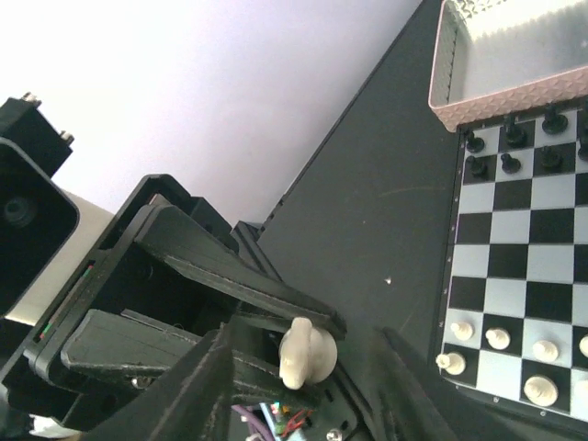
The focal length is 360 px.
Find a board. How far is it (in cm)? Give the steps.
Position in the image: (515, 277)
Opposite edges: (510, 147), (510, 412)
Size in the image = 412 − 147 = 265 px
Actual size ≈ 23.7 cm
Depth = focal length × actual size / size in the image = 360 × 23.7 / 265 = 32.2 cm
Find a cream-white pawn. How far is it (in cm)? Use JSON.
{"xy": [452, 362], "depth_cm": 30.8}
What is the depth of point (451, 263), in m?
0.35
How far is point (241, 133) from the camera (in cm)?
59.4
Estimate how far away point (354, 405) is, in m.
0.38
